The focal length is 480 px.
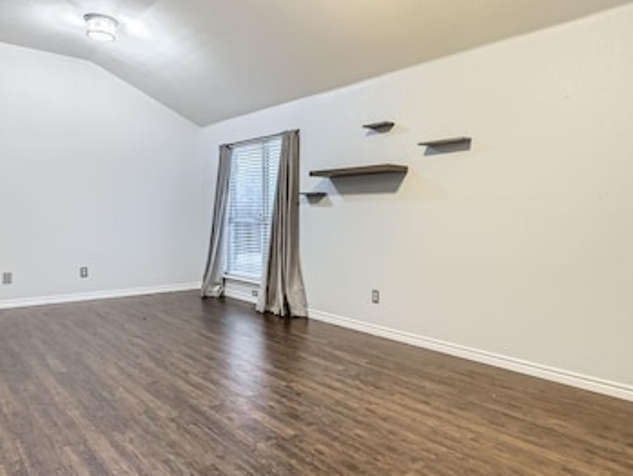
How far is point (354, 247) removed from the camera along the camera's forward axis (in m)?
4.62

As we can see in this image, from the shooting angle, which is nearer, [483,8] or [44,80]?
[483,8]

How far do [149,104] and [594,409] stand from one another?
6.06m

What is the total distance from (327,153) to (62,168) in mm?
3293

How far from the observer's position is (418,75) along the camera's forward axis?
12.9 feet

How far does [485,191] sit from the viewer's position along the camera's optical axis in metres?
3.49

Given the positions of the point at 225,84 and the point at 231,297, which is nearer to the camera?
the point at 225,84

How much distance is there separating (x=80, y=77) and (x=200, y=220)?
7.77ft

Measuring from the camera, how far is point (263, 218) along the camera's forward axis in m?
5.93

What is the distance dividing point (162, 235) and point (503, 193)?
15.8 feet

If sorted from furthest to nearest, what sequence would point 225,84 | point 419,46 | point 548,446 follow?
point 225,84, point 419,46, point 548,446

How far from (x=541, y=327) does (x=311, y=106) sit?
3179 millimetres

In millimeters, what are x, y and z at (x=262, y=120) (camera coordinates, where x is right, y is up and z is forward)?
(-639, 1442, 5809)

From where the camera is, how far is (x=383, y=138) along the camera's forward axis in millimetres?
4298

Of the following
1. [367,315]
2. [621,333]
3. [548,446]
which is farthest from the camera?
[367,315]

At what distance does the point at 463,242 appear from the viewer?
3.65 meters

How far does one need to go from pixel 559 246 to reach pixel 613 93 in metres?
1.01

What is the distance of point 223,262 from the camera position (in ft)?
21.4

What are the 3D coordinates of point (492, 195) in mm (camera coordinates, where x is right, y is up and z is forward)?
(1305, 324, 3443)

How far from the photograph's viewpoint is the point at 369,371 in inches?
134

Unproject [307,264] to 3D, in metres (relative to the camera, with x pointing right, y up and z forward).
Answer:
(-0.08, -0.26, 5.17)

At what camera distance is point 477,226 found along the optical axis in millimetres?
3543
